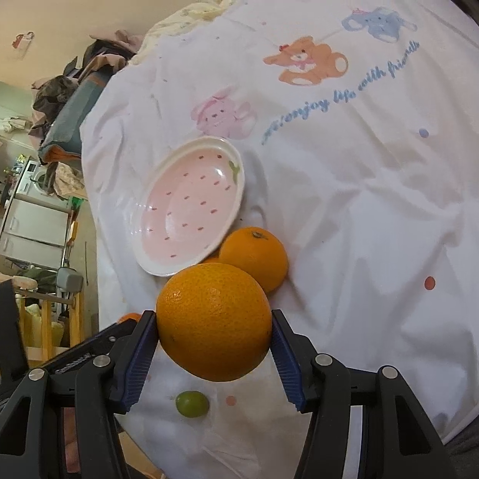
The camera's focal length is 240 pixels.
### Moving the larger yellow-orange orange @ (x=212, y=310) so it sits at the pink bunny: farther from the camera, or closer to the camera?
farther

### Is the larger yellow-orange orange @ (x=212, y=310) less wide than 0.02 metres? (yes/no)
no

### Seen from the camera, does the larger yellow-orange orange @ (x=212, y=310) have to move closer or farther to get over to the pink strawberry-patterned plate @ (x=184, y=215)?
farther

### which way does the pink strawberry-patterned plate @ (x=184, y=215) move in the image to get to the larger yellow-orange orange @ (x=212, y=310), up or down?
down

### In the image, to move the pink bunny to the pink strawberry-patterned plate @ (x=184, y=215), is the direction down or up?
down

